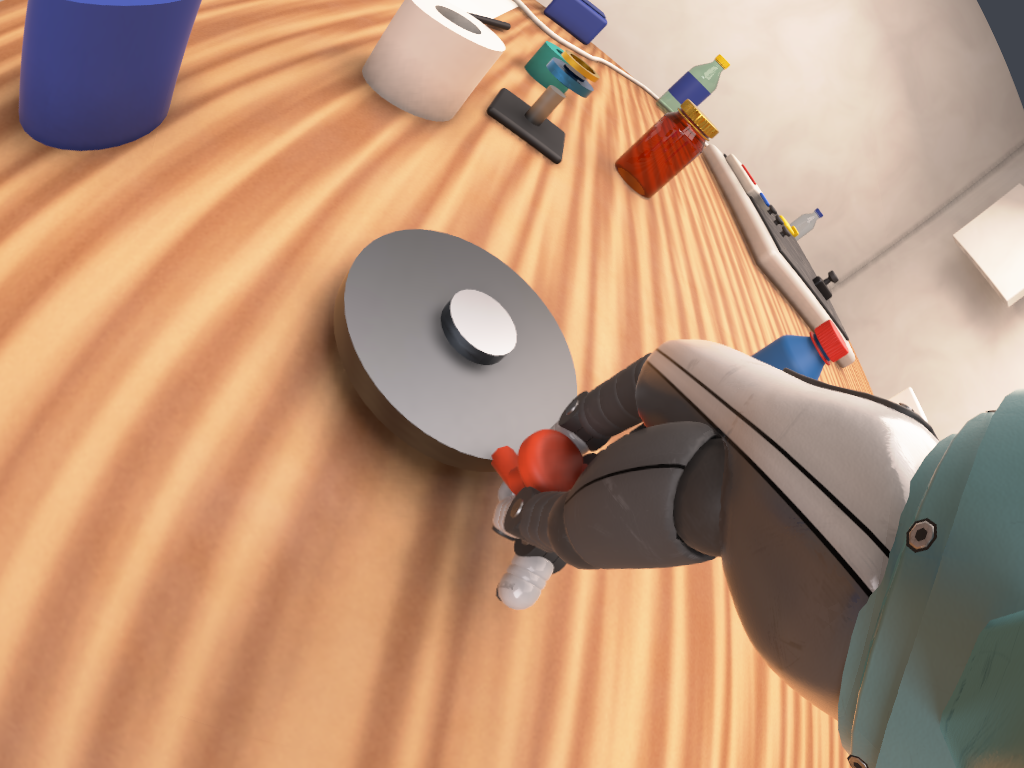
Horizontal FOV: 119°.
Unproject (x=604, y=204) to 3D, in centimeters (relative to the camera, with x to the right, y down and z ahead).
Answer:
(9.5, -18.4, 47.4)

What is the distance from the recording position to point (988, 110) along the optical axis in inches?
59.55

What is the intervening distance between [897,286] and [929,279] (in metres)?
0.218

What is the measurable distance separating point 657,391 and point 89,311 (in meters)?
0.190

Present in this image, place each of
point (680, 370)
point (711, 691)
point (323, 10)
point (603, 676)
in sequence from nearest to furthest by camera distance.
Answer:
point (680, 370) < point (603, 676) < point (711, 691) < point (323, 10)

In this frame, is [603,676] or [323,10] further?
[323,10]

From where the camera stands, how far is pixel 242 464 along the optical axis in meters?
0.147

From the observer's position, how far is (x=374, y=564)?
0.160 metres

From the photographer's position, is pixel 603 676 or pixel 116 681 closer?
pixel 116 681

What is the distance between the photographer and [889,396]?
79.58 inches

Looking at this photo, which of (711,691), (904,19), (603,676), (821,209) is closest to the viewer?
(603,676)

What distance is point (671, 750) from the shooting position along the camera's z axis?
188 millimetres

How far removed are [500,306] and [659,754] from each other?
0.231m

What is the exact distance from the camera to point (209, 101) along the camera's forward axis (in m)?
0.212

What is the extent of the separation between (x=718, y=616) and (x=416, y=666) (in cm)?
20.1

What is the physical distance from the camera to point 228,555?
0.425ft

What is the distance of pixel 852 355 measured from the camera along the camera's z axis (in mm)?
968

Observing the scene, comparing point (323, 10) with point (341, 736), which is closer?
point (341, 736)

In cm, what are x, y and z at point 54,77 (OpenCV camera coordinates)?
(-19.2, -12.9, 11.1)

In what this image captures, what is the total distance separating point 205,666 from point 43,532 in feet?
0.208

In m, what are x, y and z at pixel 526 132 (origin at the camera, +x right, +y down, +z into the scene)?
(0.014, -0.241, 0.428)

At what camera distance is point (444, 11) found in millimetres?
313

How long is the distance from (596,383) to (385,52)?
28.8cm
